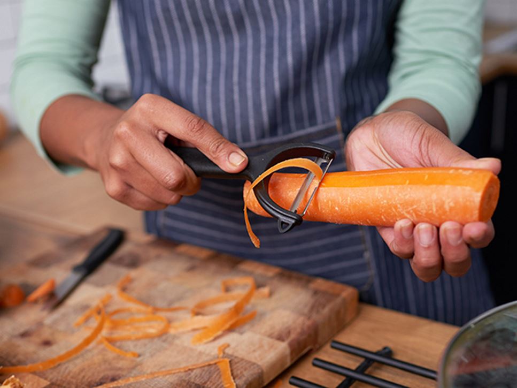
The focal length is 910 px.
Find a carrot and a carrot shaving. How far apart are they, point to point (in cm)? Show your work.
Carrot: pixel (391, 195), depth ~ 60.2 cm
Carrot shaving: pixel (268, 173), depth ~ 61.9 cm
Gap across the image ~ 8.3 cm
Depth gap = 61.9 - 60.2 = 1.7 cm
Distance = sqrt(gap across the image**2 + depth gap**2) = sqrt(8.3**2 + 1.7**2) = 8.5 cm
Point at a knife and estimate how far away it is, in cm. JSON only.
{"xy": [86, 266], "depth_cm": 79.9}
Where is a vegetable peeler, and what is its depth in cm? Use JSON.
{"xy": [257, 169], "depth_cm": 63.1}
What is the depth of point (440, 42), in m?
0.797
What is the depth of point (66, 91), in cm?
80.8
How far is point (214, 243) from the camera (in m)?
0.874
